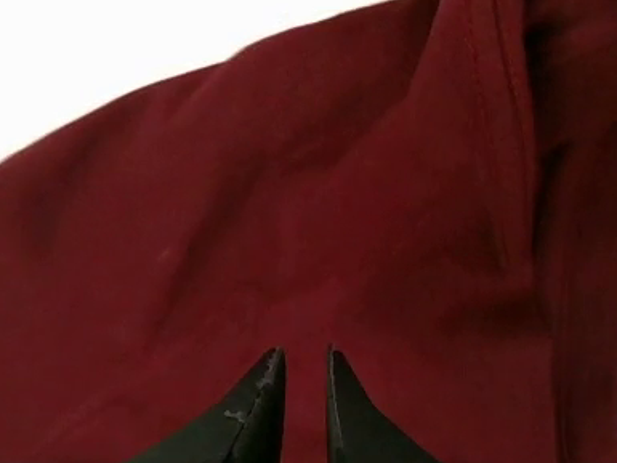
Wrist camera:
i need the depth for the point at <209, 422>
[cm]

9.8 cm, roughly.

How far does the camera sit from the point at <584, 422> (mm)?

About 167 mm from the camera.

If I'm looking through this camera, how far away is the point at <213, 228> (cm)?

Roughly 18.2 cm from the viewpoint.

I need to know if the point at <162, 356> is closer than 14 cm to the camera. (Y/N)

N

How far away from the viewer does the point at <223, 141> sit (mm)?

Close to 171 mm.

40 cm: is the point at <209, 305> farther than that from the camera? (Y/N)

N

